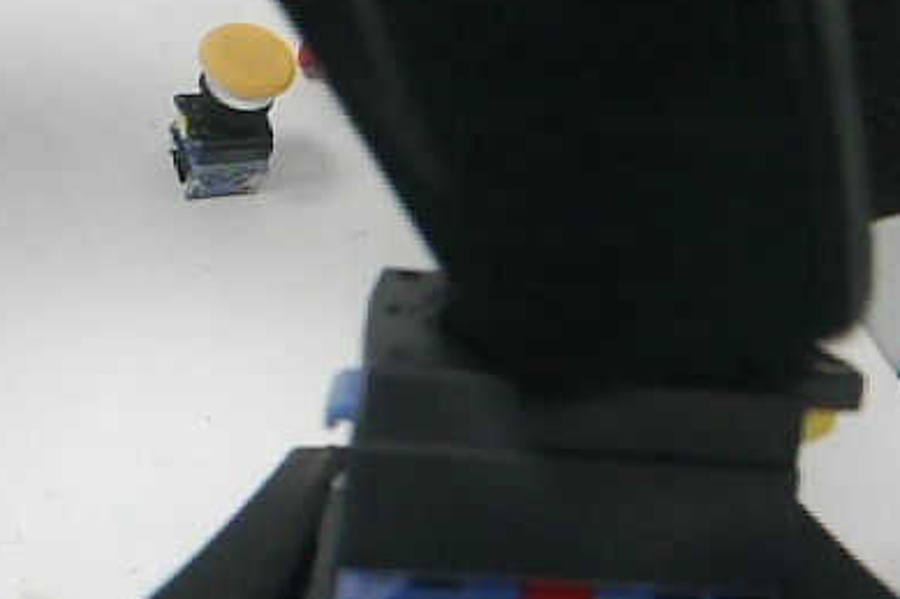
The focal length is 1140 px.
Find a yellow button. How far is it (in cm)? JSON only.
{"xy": [244, 56], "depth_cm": 45.6}
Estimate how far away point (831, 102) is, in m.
0.070
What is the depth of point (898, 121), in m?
0.109
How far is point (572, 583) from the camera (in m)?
0.086
